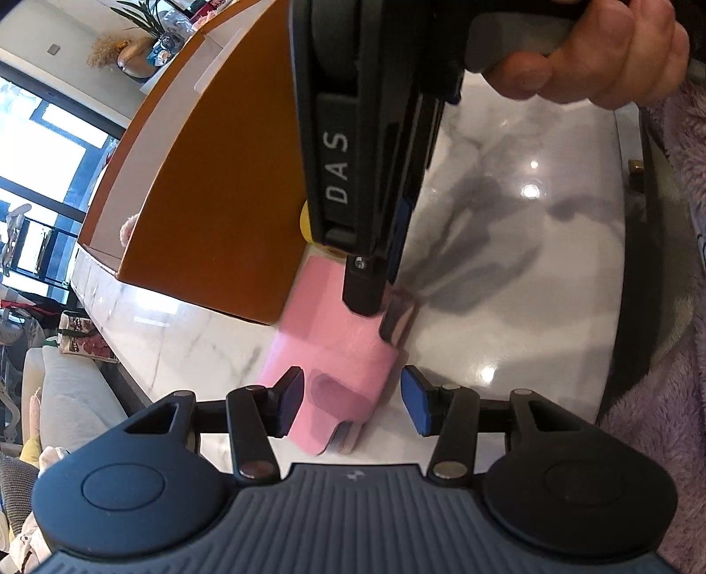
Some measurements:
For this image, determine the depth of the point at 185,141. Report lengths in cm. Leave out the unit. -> 13.8
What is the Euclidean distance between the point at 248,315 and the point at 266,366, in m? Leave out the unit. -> 0.036
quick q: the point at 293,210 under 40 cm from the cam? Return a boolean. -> True
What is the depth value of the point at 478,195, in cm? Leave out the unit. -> 17.3
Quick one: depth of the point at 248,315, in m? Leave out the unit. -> 0.202
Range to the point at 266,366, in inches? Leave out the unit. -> 8.1
